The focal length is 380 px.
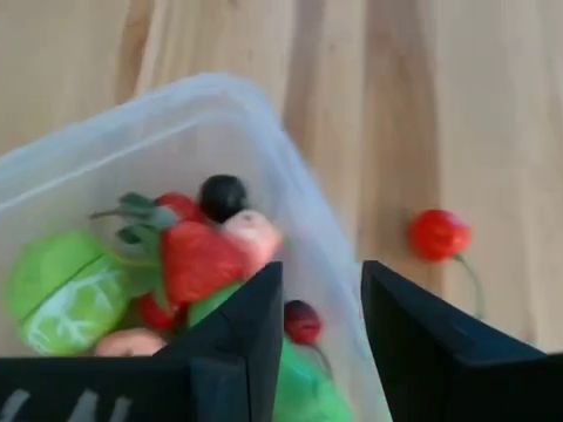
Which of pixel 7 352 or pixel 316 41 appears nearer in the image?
pixel 7 352

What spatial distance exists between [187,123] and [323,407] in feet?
0.510

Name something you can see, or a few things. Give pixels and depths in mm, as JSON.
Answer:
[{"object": "dark berry", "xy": [222, 192], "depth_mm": 169}]

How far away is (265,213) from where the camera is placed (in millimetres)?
195

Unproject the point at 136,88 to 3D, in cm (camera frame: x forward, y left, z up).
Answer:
(21.6, 8.2, 7.0)

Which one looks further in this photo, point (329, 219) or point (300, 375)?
point (329, 219)

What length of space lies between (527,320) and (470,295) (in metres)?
0.029

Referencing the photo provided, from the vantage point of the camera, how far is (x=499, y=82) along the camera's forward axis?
210mm

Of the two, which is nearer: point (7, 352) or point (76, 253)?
point (76, 253)

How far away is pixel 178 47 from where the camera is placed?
0.222m

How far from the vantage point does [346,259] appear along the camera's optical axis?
7.44 inches

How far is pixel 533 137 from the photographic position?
20.2 centimetres

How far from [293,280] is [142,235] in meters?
0.075

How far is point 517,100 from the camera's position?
0.207m

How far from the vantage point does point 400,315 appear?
0.247ft

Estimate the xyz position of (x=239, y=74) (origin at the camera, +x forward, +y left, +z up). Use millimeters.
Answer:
(216, 24, 78)

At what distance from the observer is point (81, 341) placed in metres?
0.144

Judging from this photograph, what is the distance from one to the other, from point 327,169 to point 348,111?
36 millimetres
